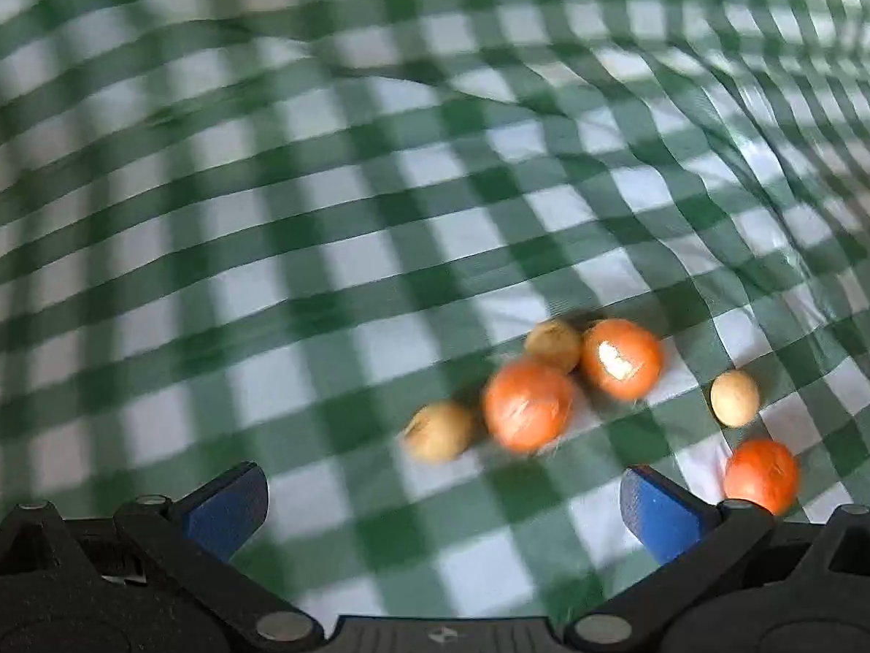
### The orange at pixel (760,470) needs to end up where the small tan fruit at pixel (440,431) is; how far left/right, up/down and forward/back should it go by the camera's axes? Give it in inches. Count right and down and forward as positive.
-5.6, -0.8, 0.5

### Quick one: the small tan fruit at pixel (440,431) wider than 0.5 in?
Yes

